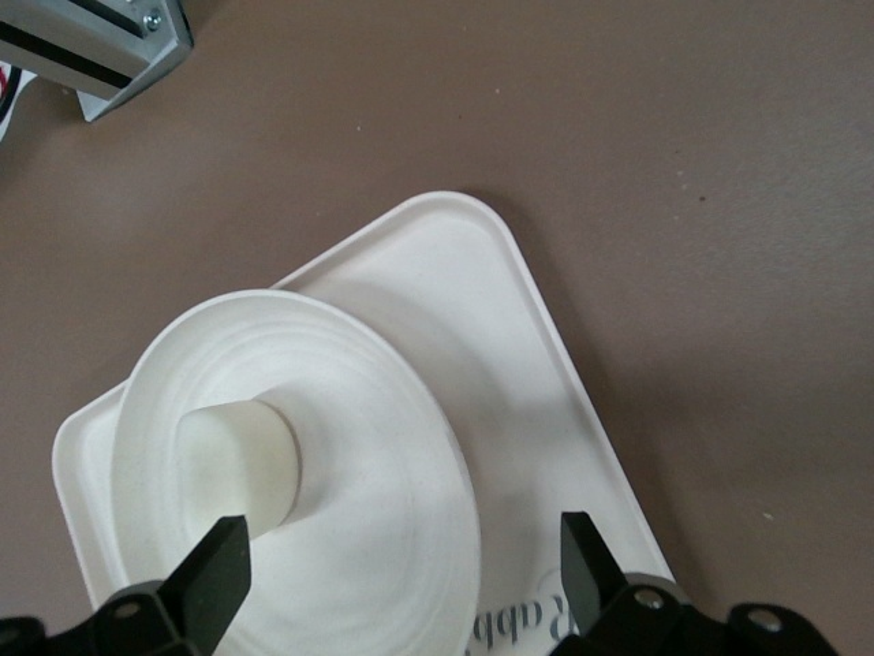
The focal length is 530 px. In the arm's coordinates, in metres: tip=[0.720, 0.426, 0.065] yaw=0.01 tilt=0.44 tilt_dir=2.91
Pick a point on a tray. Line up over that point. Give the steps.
Tray: at (546, 343)
Spot straight below the gripper: (471, 473)
Error right in the image ≈ 0.032 m
Error up in the image ≈ 0.053 m
Image right, in the arm's axes = (cos(yaw), sin(yaw)) = (cos(0.01), sin(0.01)) = (1.000, 0.010)
Image up, in the arm's axes = (-sin(yaw), cos(yaw)) = (-0.010, 1.000)
Move = error right × image right + error up × image up = 0.032 × (1.000, 0.010) + 0.053 × (-0.010, 1.000) = (0.031, 0.053) m
Goal = tip + move = (0.720, 0.426) + (0.031, 0.053) = (0.751, 0.479) m
Length of the move = √(0.031² + 0.053²) = 0.061 m
Lined up before the move (within 0.02 m)? 0.061 ≥ 0.02, so no
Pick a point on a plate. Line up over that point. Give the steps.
Plate: at (384, 453)
Spot straight below the gripper: (471, 473)
Error right in the image ≈ -0.039 m
Error up in the image ≈ 0.005 m
Image right, in the arm's axes = (cos(yaw), sin(yaw)) = (cos(0.01), sin(0.01)) = (1.000, 0.010)
Image up, in the arm's axes = (-sin(yaw), cos(yaw)) = (-0.010, 1.000)
Move = error right × image right + error up × image up = -0.039 × (1.000, 0.010) + 0.005 × (-0.010, 1.000) = (-0.039, 0.005) m
Goal = tip + move = (0.720, 0.426) + (-0.039, 0.005) = (0.681, 0.431) m
Length of the move = √((-0.039)² + 0.005²) = 0.039 m
Lined up before the move (within 0.02 m)? 0.039 ≥ 0.02, so no
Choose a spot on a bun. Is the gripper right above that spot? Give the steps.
Bun: at (242, 463)
Spot straight below the gripper: (471, 473)
Error right in the image ≈ -0.083 m
Error up in the image ≈ 0.006 m
Image right, in the arm's axes = (cos(yaw), sin(yaw)) = (cos(0.01), sin(0.01)) = (1.000, 0.010)
Image up, in the arm's axes = (-sin(yaw), cos(yaw)) = (-0.010, 1.000)
Move = error right × image right + error up × image up = -0.083 × (1.000, 0.010) + 0.006 × (-0.010, 1.000) = (-0.083, 0.005) m
Goal = tip + move = (0.720, 0.426) + (-0.083, 0.005) = (0.637, 0.431) m
Length of the move = √((-0.083)² + 0.005²) = 0.083 m
Lined up (within 0.02 m)? 0.083 ≥ 0.02, so no
